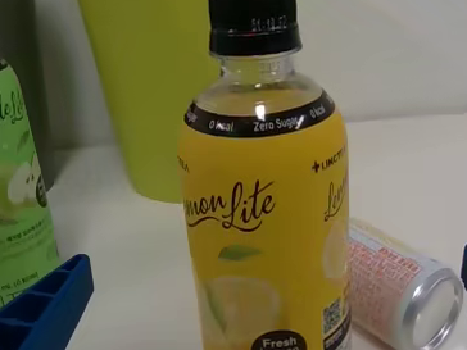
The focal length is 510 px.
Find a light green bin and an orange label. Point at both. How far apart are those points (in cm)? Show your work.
Light green bin: at (176, 54), depth ≈ 40.5 cm
Orange label: at (395, 291), depth ≈ 26.3 cm
Difference across the image ≈ 20.2 cm
Depth difference = 40.5 − 26.3 = 14.2 cm
Total distance = √(difference across the image² + depth difference²) = √(20.2² + 14.2²) = 24.7 cm
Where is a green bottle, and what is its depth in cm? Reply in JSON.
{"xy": [9, 181], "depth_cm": 29.8}
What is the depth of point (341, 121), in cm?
17.9
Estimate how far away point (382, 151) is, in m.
0.547
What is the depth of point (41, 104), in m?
0.479
